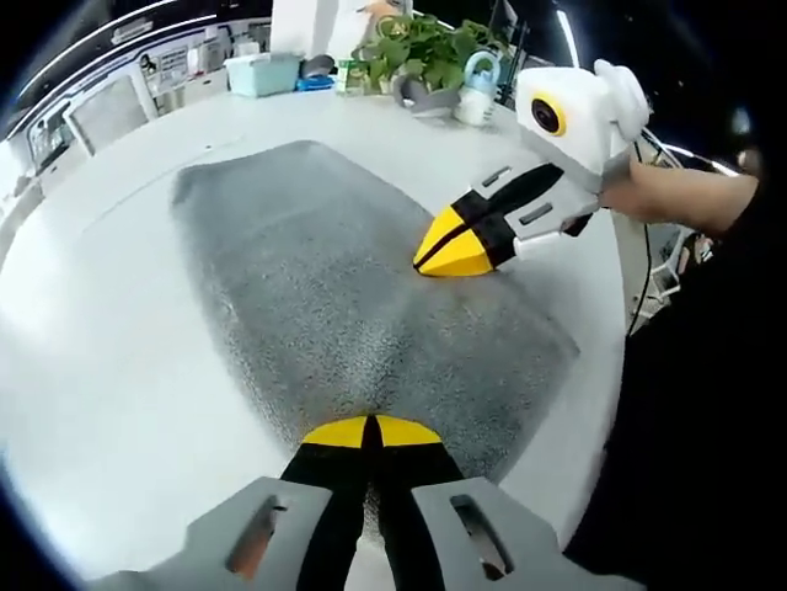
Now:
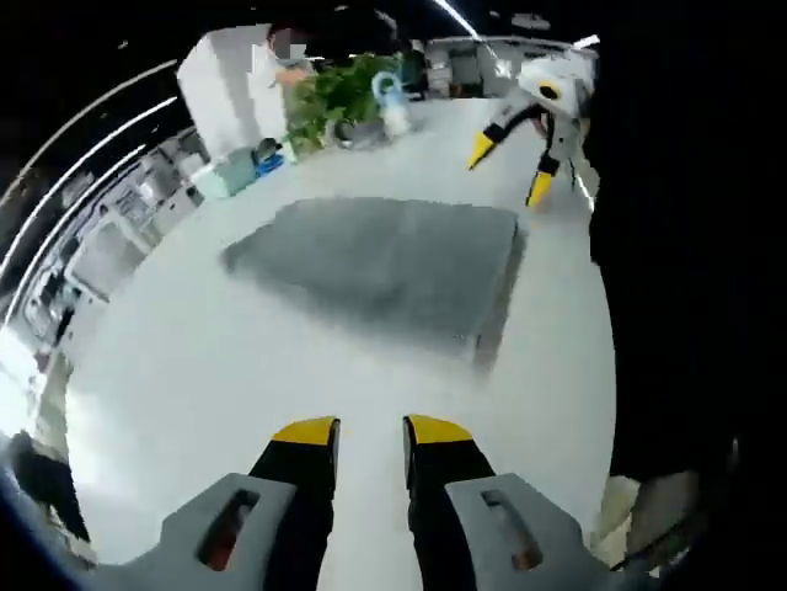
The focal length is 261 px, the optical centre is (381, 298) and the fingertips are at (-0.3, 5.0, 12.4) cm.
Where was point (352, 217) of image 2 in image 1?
[352, 195]
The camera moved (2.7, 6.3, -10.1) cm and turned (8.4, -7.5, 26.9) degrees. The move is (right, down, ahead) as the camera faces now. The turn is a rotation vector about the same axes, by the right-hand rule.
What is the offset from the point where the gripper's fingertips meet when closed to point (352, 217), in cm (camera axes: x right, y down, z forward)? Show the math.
Same point in image 1: (352, 195)
Lens distortion: small
Without the rotation = (352, 195) rotated by (-8.4, 7.5, -26.9) degrees = (353, 252)
Parallax in y = 252 − 217 = 35 px
Pixels from centre = 252 − 298 = -46 px
Depth = (focal length × move down − pixels from centre × move ahead) / parallax = (261 × 6.3 − (-46) × (-10.1)) / 35 = (1644.3 − 464.6) / 35 = 1179.7 / 35 = 33.7 cm
Right of the camera ≈ -3.9 cm
Down from the camera ≈ -10.9 cm
From the fingertips = (right, down, depth) − fingertips = (-3.9, -10.9, 33.7) − (-0.3, 5.0, 12.4) = (-3.6, -15.9, 21.3) cm
Between the fingers? no
